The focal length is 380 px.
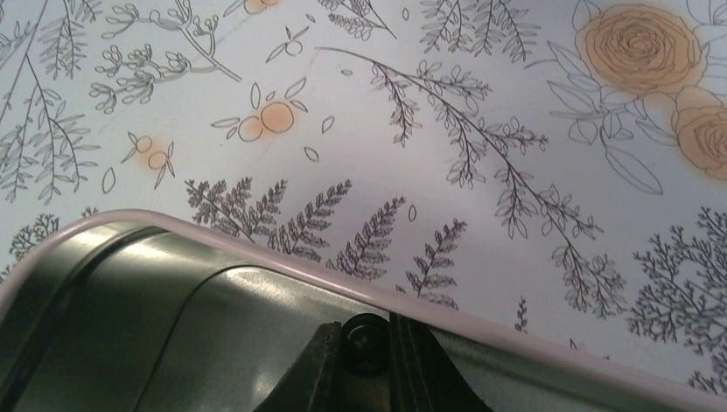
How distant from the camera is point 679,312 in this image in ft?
0.34

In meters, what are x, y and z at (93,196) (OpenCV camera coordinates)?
(-0.092, -0.003, 0.126)

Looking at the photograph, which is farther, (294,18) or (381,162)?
(294,18)

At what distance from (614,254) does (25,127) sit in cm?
20.4

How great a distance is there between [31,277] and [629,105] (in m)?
0.20

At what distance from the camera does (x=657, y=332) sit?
10.1 centimetres

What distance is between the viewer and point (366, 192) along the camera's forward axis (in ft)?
0.39

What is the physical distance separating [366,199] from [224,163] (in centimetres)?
5.0

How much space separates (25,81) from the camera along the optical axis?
0.14 m

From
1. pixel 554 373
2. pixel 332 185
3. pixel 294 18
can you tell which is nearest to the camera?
pixel 554 373

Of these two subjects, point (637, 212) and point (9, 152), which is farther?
point (9, 152)

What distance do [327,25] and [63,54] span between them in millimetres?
105

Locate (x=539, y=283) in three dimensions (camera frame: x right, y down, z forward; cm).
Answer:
(5.1, 2.2, 10.7)

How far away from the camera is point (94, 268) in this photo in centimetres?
11.8

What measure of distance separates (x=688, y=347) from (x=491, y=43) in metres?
0.11

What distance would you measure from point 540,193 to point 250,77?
108mm

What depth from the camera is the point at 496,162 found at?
0.12 meters

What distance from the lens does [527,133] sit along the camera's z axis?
0.12m

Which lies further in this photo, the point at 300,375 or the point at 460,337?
the point at 460,337

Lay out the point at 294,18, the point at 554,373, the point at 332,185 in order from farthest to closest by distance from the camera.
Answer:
the point at 294,18 > the point at 332,185 > the point at 554,373

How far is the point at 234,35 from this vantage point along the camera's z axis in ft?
0.48

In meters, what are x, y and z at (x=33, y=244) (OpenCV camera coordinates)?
(-0.108, 0.013, 0.122)

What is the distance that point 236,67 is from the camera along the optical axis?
5.51 inches
